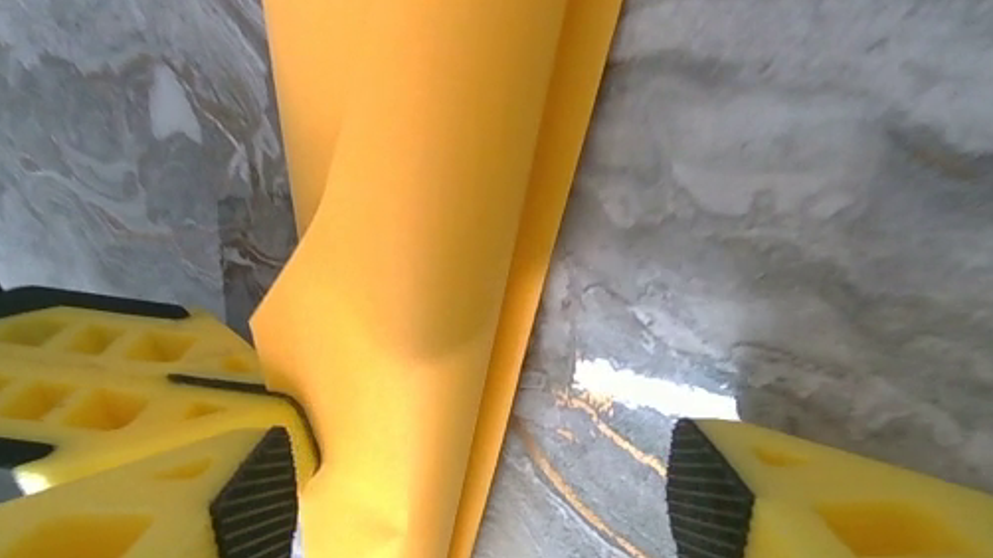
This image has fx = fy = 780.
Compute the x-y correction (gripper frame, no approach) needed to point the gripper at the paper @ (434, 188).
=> Left by 0.006 meters; up by 0.028 meters
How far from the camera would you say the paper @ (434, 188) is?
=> 0.098 meters
